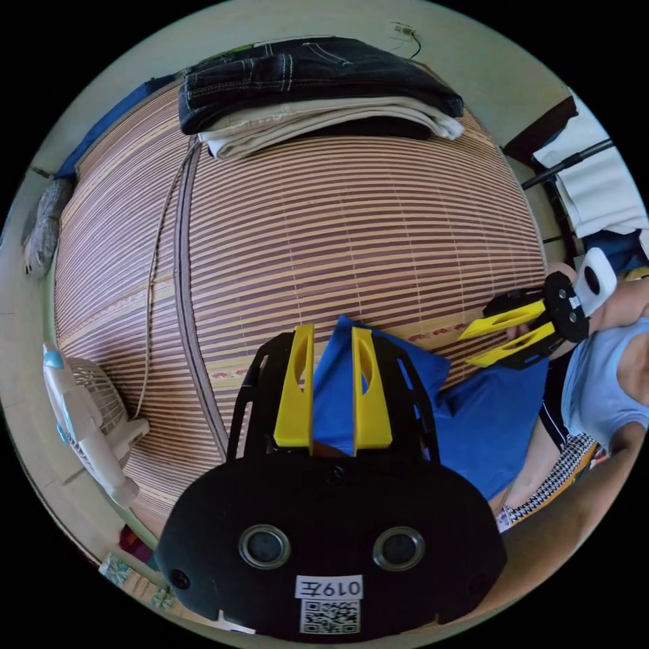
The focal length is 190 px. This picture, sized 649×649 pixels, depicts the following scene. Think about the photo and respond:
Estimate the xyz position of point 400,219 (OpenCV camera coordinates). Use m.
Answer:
(0.134, -0.200, 0.296)

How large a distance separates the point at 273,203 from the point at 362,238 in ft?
0.557

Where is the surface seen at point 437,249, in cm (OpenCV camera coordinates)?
(20.9, -15.1, 30.5)

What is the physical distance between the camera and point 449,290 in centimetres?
31.4

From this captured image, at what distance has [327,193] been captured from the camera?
287 millimetres

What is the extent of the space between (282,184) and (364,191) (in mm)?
151

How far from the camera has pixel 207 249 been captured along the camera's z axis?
0.292 metres

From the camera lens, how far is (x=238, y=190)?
28.0 centimetres

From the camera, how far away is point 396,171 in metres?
0.282

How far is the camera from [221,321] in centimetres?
30.8

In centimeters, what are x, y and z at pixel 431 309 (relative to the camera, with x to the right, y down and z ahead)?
(19.2, -3.7, 31.8)

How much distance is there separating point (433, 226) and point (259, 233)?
0.321 meters

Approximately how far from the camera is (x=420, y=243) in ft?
0.992

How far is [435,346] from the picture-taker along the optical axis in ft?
1.067

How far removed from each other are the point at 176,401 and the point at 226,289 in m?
0.284

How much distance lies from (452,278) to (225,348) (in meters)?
0.444

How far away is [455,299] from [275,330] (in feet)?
1.119

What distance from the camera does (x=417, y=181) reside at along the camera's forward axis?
28.6 centimetres
